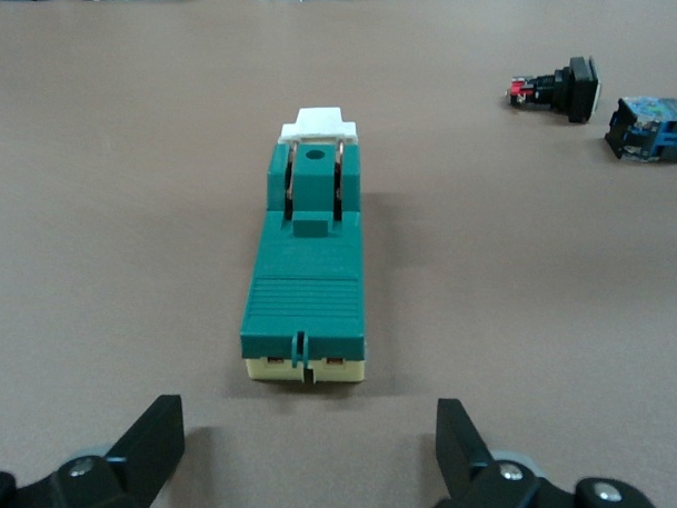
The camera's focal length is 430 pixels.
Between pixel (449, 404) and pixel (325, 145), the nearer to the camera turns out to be pixel (449, 404).
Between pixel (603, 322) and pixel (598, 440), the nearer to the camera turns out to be pixel (598, 440).
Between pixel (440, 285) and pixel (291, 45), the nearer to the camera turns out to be pixel (440, 285).
